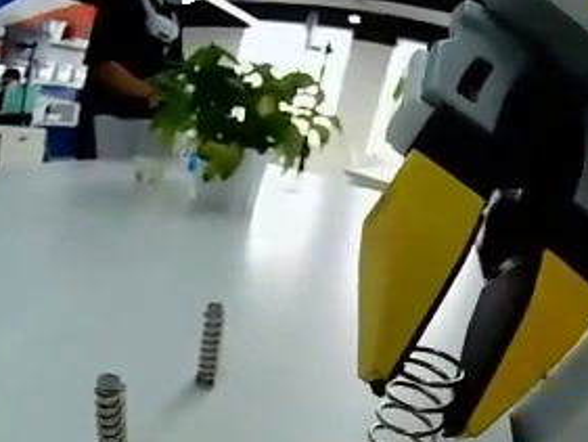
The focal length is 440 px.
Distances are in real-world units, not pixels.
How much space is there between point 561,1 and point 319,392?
28.5 cm

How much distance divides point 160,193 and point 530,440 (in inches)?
34.06

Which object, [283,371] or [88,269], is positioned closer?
[283,371]

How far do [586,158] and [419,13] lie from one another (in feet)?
14.617

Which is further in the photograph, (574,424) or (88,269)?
(88,269)

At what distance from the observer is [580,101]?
0.129 metres

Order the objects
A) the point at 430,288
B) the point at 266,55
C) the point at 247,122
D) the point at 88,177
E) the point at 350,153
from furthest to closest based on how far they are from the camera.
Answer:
the point at 266,55 → the point at 350,153 → the point at 88,177 → the point at 247,122 → the point at 430,288

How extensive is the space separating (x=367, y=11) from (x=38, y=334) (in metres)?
4.796

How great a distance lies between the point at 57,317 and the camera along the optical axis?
0.331 meters

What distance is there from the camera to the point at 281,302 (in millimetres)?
462

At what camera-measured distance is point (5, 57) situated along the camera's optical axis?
308.4 centimetres

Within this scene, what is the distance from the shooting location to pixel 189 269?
510 mm

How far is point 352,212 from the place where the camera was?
1.254m

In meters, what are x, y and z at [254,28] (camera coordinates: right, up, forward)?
(-0.482, 2.343, 4.963)

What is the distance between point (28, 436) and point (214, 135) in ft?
2.314

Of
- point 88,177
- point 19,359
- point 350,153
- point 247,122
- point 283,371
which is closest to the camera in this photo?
point 19,359

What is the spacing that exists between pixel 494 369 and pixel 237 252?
0.557 metres

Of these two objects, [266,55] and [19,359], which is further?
[266,55]

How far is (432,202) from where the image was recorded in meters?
0.089

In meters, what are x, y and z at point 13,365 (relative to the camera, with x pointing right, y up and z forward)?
(-0.198, -0.088, 0.252)

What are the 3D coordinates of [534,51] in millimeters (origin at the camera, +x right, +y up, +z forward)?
(81, 64, 131)

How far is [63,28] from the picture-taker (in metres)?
4.331

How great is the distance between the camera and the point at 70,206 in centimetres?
71.7
